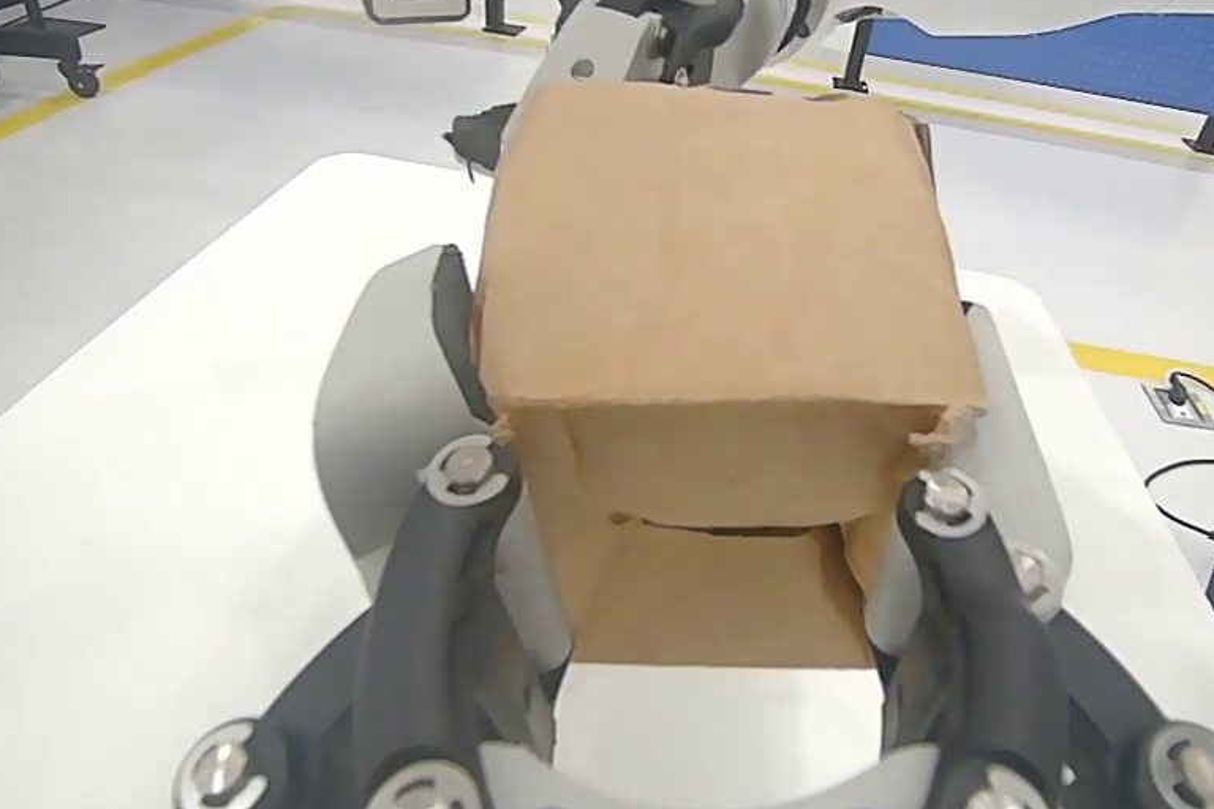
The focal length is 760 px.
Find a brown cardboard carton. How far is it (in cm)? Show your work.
Position in the image: (724, 342)
Edge pixels: (481, 370), (981, 381)
Size in the image = √((981 − 481)² + (381 − 370)²) = 500 px
Real size ≈ 6.4 cm
Depth = focal length × real size / size in the image = 760 × 6.4 / 500 = 9.7 cm
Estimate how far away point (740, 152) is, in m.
0.118
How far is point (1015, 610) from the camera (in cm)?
8.0
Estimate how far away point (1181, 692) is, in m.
0.333
